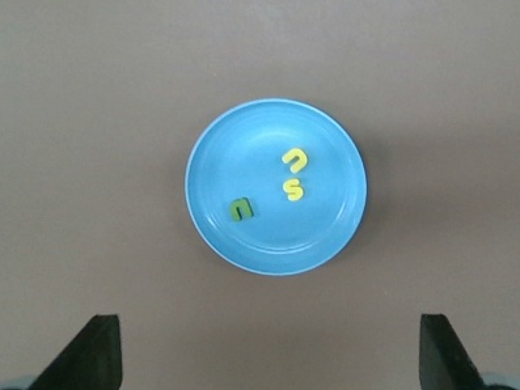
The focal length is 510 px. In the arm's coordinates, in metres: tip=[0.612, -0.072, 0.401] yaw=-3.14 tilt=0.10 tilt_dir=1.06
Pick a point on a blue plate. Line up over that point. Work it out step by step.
Blue plate: pixel (271, 227)
Where the gripper would land: (311, 128)
Gap right in the picture ≈ -0.048 m
Gap up in the picture ≈ -0.112 m
Picture right, in the arm's axes = (cos(yaw), sin(yaw)) = (cos(-3.14), sin(-3.14)) = (-1.000, -0.002)
Picture up, in the arm's axes = (-sin(yaw), cos(yaw)) = (0.002, -1.000)
Move = gap right × picture right + gap up × picture up = -0.048 × (-1.000, -0.002) + (-0.112) × (0.002, -1.000) = (0.048, 0.112) m
Goal = tip + move = (0.612, -0.072) + (0.048, 0.112) = (0.660, 0.040) m
Length of the move = √(0.048² + 0.112²) = 0.122 m
Lined up before moving (within 0.02 m)? 0.122 ≥ 0.02, so no
